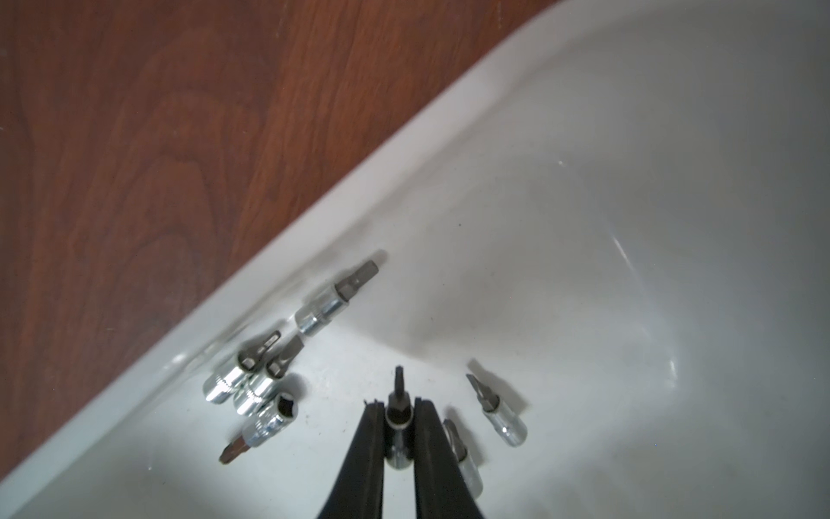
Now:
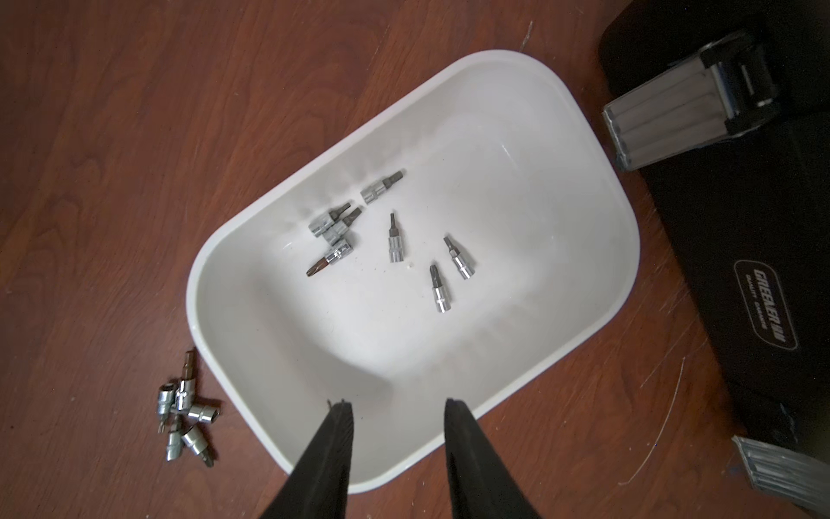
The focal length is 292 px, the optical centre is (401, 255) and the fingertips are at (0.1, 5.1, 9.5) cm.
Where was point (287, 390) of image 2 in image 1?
out of view
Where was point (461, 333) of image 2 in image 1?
[497, 506]
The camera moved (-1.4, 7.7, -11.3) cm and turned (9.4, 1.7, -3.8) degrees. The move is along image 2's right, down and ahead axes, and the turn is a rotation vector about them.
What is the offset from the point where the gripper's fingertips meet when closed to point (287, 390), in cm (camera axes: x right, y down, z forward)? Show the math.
Match in image 1: out of view, so can't triangulate
Depth by eye ≈ 19.5 cm
Right of the camera ≈ -7.6 cm
Down from the camera ≈ 8.4 cm
From the fingertips = (right, down, depth) - fingertips = (-7.6, 8.4, 19.5) - (0.1, 5.1, 9.5) = (-7.7, 3.3, 10.0) cm
Between the fingers? no
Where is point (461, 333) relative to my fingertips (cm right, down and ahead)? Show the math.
Match in image 1: (497, 506)
Lens distortion: small
With the camera's turn undone = (497, 506) rotated by (-9.4, -1.7, 3.8) degrees = (483, 608)
Shift in y = 608 - 333 = 275 px
Pixels from centre = 608 - 255 = 353 px
Depth = (focal length × move down - pixels from centre × move ahead) / shift = (292 × 7.7 - 353 × (-11.3)) / 275 = (2248.4 - (-3988.9)) / 275 = 6237.3 / 275 = 22.7 cm
Right of the camera ≈ 4.7 cm
Down from the camera ≈ 5.7 cm
From the fingertips = (right, down, depth) - fingertips = (4.7, 5.7, 22.7) - (0.1, 5.1, 9.5) = (4.6, 0.6, 13.2) cm
Between the fingers? no
